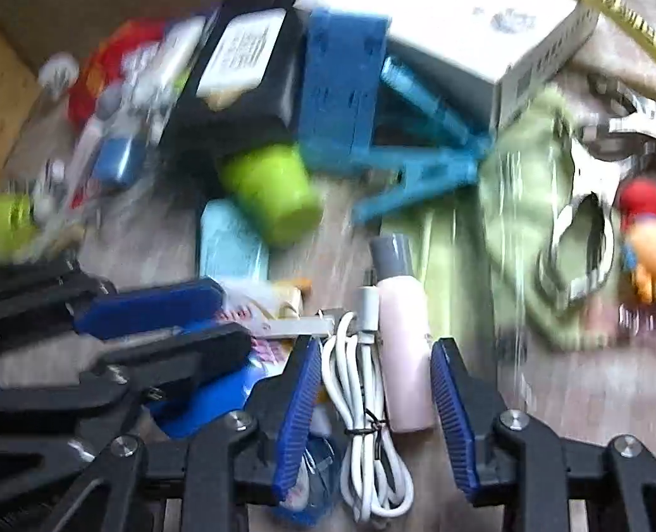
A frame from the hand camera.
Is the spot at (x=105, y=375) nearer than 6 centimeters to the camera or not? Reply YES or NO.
NO
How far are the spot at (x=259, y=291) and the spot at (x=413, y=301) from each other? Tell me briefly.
My estimate is 6 centimeters.
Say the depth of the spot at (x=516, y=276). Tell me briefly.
Maybe 13 centimeters.
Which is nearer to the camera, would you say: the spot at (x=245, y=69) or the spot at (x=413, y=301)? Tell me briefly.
The closer one is the spot at (x=413, y=301).
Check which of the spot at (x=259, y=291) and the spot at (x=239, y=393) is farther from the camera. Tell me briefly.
The spot at (x=259, y=291) sits farther back.
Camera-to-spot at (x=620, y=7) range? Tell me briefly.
Roughly 11 centimeters from the viewpoint.
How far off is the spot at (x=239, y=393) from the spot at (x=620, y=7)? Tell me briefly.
It comes to 23 centimeters.
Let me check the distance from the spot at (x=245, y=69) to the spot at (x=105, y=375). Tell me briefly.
Roughly 17 centimeters.
